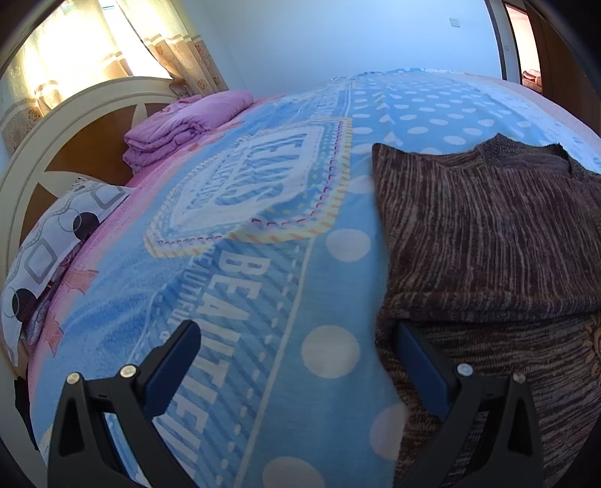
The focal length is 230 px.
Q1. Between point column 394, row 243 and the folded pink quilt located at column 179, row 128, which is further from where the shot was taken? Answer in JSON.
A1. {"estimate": "folded pink quilt located at column 179, row 128"}

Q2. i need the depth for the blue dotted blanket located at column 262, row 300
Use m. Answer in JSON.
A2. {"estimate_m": 0.144}

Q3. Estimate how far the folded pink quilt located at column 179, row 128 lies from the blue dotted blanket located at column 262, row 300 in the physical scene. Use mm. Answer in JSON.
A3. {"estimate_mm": 836}

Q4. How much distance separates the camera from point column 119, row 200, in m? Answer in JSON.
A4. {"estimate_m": 0.491}

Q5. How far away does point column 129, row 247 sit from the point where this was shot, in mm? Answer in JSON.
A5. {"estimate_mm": 274}

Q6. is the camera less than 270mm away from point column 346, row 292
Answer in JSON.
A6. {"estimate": true}

